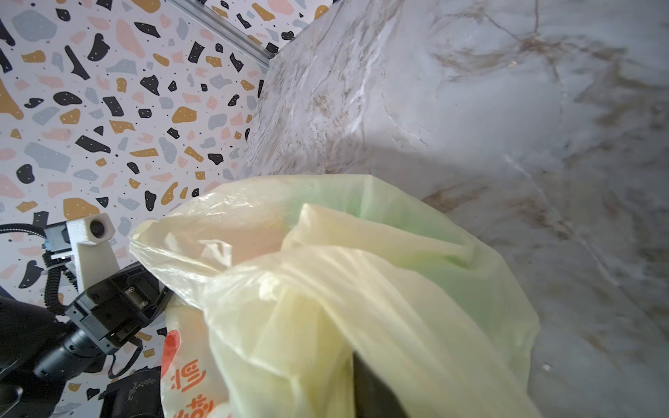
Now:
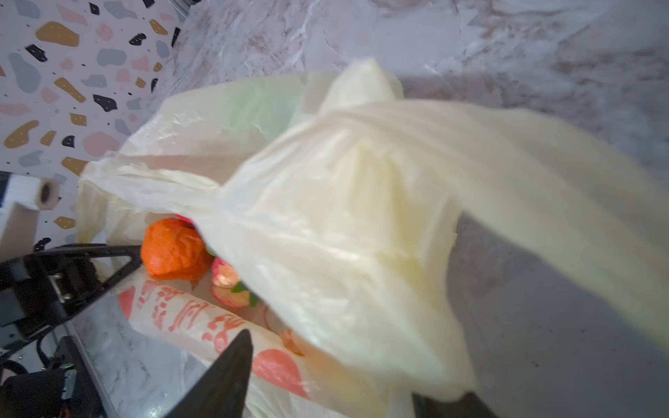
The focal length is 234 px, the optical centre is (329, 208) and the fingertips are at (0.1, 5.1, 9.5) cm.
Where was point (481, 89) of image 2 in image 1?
[595, 210]
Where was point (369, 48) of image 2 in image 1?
[432, 121]
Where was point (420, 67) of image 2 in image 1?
[499, 159]
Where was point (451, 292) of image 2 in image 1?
out of view
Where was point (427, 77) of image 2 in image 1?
[508, 175]
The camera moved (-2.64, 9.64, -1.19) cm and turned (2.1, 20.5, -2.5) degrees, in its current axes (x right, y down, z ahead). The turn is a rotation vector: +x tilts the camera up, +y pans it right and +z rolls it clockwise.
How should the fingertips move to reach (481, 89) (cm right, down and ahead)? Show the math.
In image 1: (595, 210)
Lens distortion: small
Corrected for the turn = (595, 210) rotated by (-2.1, -20.5, 2.5) degrees = (454, 224)
Disparity in y = 224 - 89 = 135 px
Pixels from centre = 224 - 208 = 16 px
Depth = (focal length * move down - pixels from centre * move ahead) / disparity = (234 * 9.64 - 16 * (-1.19)) / 135 = (2255.76 - (-19.04)) / 135 = 2274.8 / 135 = 16.9 cm
Right of the camera ~ 10.9 cm
Down from the camera ~ -8.0 cm
Offset = (right, down, depth) - fingertips = (10.9, -8.0, 16.9) - (0.1, 5.1, 9.5) = (10.8, -13.1, 7.4) cm
Would the fingertips close on that exact spot? no
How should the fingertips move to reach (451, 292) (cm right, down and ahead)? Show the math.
In image 1: out of view, so can't triangulate
Estimated depth ~ 15.1 cm
Right of the camera ~ 7.8 cm
Down from the camera ~ 5.1 cm
Offset = (right, down, depth) - fingertips = (7.8, 5.1, 15.1) - (0.1, 5.1, 9.5) = (7.7, 0.0, 5.6) cm
Would the fingertips close on that exact spot? no
